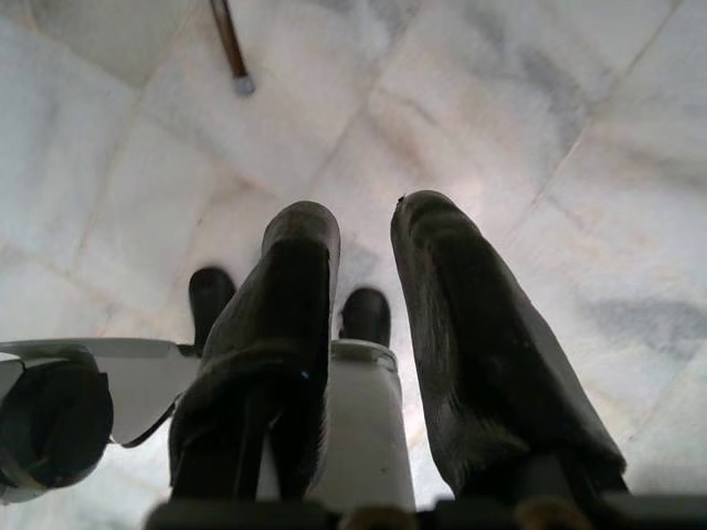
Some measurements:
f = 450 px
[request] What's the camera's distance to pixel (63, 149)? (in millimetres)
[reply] 655 millimetres.
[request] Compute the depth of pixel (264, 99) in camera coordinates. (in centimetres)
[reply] 64.1 centimetres.
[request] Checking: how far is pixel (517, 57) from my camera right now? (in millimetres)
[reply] 629 millimetres.
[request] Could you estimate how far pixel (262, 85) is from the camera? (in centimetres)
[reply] 64.0 centimetres.
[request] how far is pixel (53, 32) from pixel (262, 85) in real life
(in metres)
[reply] 0.303 metres.
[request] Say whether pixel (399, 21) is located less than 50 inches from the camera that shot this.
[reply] Yes.
